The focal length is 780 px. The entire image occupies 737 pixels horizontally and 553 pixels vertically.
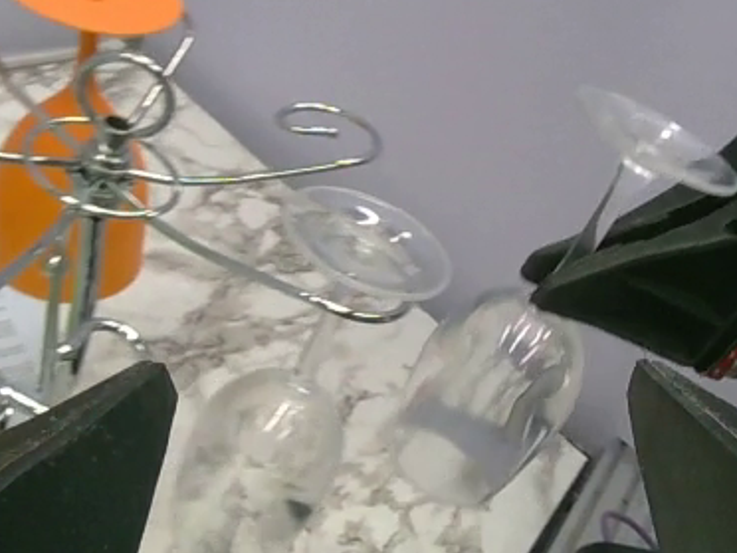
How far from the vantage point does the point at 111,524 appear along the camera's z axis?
0.406 feet

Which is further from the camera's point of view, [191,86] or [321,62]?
[191,86]

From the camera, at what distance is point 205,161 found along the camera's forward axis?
86.8 cm

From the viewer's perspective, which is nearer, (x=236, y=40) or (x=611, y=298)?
(x=611, y=298)

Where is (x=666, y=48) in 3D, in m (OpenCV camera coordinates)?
(0.259, -0.199, 0.655)

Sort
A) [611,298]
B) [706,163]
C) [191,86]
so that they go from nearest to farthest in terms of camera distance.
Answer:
[706,163], [611,298], [191,86]

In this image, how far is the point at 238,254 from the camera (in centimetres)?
78.8

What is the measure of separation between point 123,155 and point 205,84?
0.708 m

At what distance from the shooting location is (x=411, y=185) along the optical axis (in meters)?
0.858

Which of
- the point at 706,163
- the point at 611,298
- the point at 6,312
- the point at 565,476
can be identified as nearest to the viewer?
the point at 706,163

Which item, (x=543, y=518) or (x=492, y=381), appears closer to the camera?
(x=492, y=381)

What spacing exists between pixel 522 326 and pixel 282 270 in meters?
0.519

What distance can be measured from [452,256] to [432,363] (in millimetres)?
548

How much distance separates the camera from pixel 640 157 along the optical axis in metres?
0.252

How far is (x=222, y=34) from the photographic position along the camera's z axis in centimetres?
93.1

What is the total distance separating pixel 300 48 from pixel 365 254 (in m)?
0.631

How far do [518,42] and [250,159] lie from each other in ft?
1.114

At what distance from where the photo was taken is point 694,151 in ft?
0.897

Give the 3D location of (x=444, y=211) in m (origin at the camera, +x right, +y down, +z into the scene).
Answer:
(0.084, -0.071, 0.845)

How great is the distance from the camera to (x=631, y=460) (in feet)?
2.714

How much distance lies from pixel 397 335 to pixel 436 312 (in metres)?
0.087

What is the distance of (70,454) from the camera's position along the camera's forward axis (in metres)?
0.110

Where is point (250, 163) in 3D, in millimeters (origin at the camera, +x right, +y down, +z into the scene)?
(-133, -129, 901)
